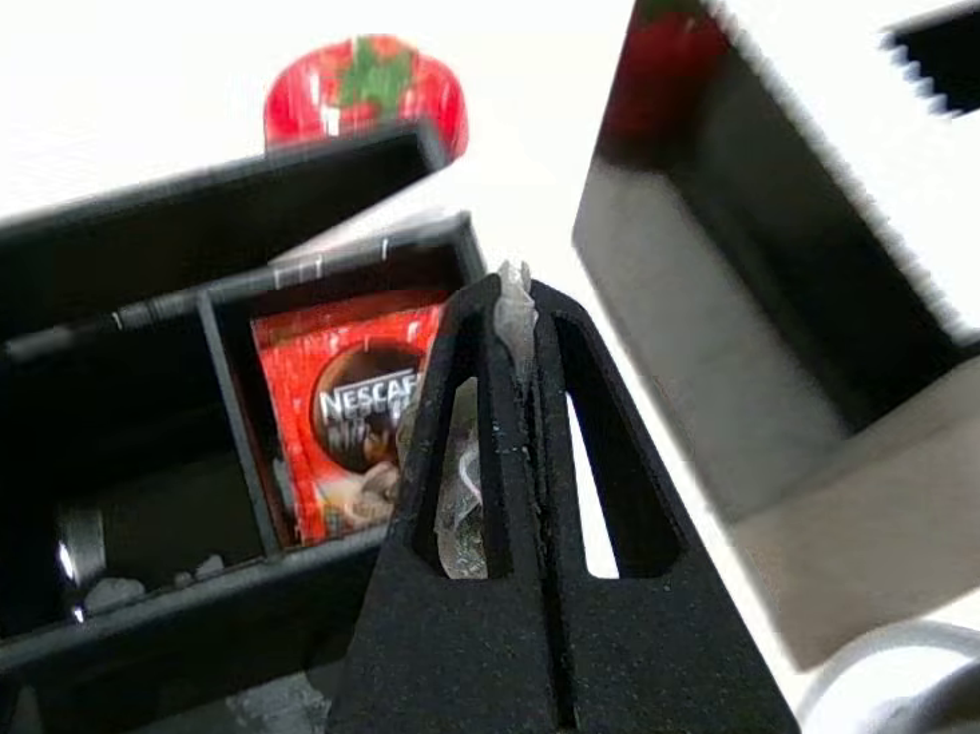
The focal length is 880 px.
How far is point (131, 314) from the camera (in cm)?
24.8
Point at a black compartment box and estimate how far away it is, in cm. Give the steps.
Position in the image: (133, 432)
Opposite edges: (155, 183), (282, 672)
Size in the image = sqrt((282 - 155)**2 + (672 - 183)**2) = 505 px
Real size ~ 16.2 cm
Distance from the camera = focal length * real size / size in the image = 880 * 16.2 / 505 = 28.2 cm
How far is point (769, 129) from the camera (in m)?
0.211
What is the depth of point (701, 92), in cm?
23.1
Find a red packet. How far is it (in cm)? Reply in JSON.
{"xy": [346, 348], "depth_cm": 27.5}
